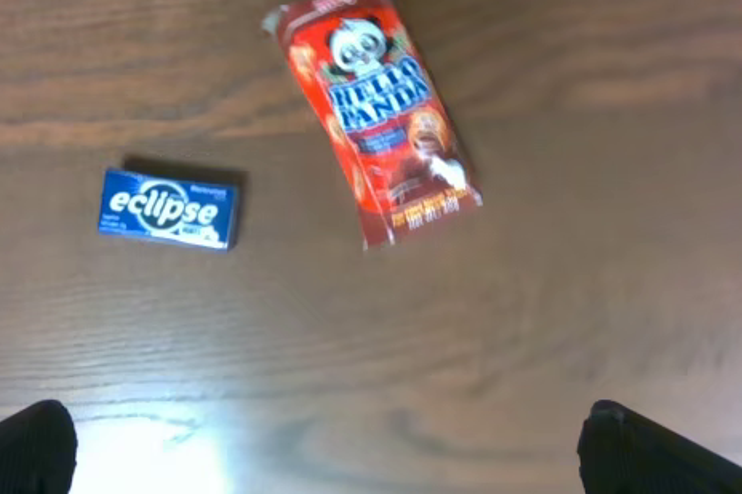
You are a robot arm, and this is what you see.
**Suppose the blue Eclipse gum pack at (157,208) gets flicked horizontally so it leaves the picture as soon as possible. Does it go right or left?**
Left

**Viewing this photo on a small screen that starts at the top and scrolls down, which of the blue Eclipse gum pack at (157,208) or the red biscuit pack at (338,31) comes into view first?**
The red biscuit pack

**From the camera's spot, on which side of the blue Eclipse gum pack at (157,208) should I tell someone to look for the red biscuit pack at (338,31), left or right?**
Right

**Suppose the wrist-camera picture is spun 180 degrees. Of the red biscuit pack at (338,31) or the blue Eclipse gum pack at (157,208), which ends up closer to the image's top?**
The blue Eclipse gum pack

